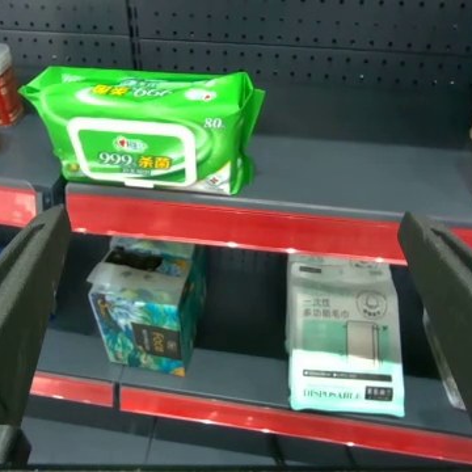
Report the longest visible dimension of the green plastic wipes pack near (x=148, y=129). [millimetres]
181 mm
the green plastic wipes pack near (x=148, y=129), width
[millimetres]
104 mm
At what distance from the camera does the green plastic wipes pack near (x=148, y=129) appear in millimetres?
364 mm
